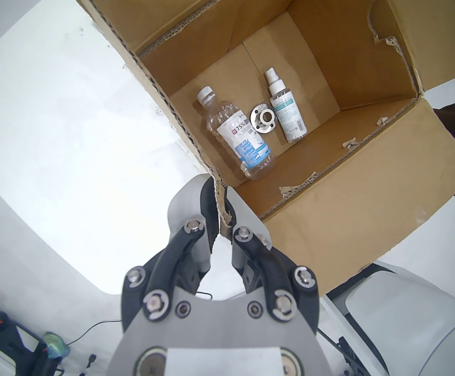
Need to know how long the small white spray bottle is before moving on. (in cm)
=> 14.4 cm.
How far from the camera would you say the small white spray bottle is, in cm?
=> 31.7 cm.
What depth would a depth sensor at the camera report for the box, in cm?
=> 25.6 cm.
